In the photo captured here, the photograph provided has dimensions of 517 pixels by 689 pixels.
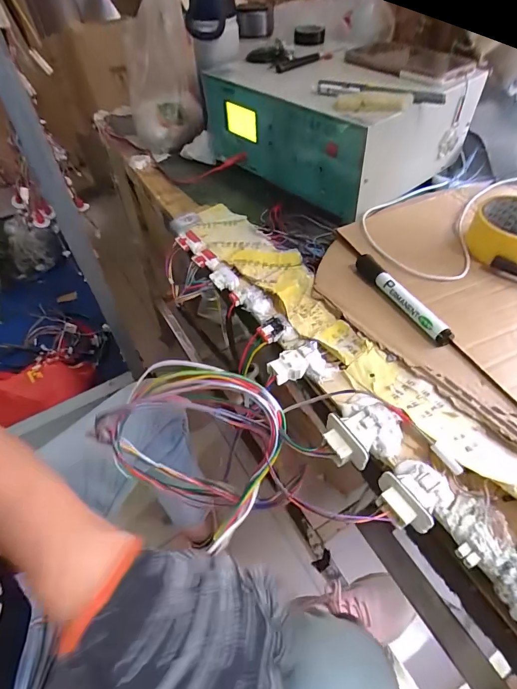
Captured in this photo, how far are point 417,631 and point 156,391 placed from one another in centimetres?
85.6

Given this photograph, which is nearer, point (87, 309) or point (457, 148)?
point (457, 148)

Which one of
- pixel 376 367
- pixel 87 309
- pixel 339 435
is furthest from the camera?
pixel 87 309

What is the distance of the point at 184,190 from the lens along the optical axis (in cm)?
59.4

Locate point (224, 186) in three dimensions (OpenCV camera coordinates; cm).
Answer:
(-5.2, -24.3, 57.2)

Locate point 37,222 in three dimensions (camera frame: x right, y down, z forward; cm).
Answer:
(-53.4, -29.4, 89.7)

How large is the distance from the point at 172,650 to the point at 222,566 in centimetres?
5.4

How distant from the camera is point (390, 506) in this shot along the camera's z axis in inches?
9.77

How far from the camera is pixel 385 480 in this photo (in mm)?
260

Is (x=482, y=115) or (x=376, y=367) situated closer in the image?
(x=376, y=367)

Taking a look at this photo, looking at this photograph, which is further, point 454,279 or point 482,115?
point 482,115

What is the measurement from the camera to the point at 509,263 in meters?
0.397

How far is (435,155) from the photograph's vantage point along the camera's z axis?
0.528 metres

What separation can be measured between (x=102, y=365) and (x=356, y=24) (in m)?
1.084

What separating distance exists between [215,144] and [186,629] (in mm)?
649

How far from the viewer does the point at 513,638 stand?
0.234 metres

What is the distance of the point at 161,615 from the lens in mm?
191

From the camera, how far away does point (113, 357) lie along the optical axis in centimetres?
121.2

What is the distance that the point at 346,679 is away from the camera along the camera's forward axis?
0.994 ft

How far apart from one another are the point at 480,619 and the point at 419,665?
0.719m

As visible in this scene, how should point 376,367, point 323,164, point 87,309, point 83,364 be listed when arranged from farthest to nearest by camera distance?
1. point 87,309
2. point 83,364
3. point 323,164
4. point 376,367

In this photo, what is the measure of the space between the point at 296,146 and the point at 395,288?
0.824 feet

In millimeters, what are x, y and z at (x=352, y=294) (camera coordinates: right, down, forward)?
(100, -53, 397)
